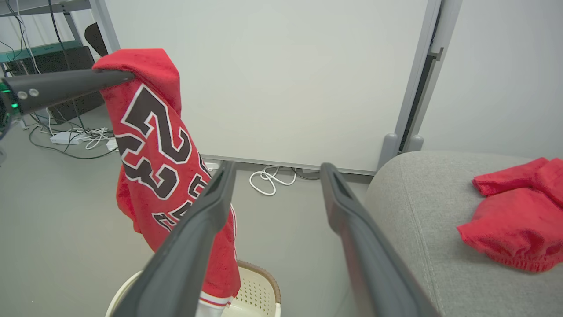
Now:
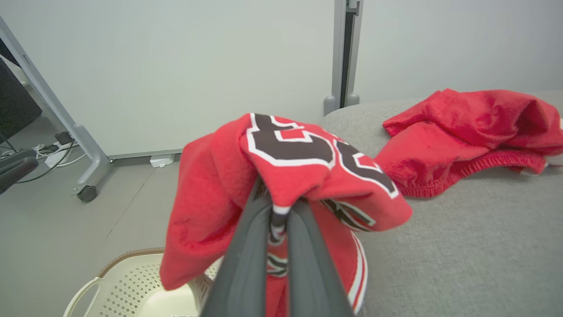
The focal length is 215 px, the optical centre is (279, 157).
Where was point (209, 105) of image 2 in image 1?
[269, 122]
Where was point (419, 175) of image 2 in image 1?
[531, 247]
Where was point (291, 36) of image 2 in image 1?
[366, 71]
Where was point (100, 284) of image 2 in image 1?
hidden
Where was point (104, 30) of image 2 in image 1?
[194, 40]
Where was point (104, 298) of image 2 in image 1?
hidden
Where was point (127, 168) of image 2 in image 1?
hidden
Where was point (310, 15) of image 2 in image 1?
[389, 54]
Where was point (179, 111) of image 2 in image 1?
[240, 122]
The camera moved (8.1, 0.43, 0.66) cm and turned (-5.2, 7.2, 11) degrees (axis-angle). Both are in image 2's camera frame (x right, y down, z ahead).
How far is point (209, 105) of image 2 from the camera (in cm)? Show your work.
Match in image 1: (269, 122)
Lens distortion: small
With the camera's turn undone = (269, 122) rotated by (5.2, -7.2, -11) degrees = (233, 106)
Disparity in x = 233 − 209 = 24 px
Pixels from centre = 233 − 279 = -46 px
Depth = (focal length × move right − pixels from centre × move ahead) / disparity = (215 × 8.1 − (-46) × 0.66) / 24 = (1741.5 − (-30.36)) / 24 = 1771.86 / 24 = 73.8 cm
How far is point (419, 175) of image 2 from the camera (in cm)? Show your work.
Match in image 1: (531, 247)
Lens distortion: too large to triangulate
Depth by eye ≈ 20.5 cm
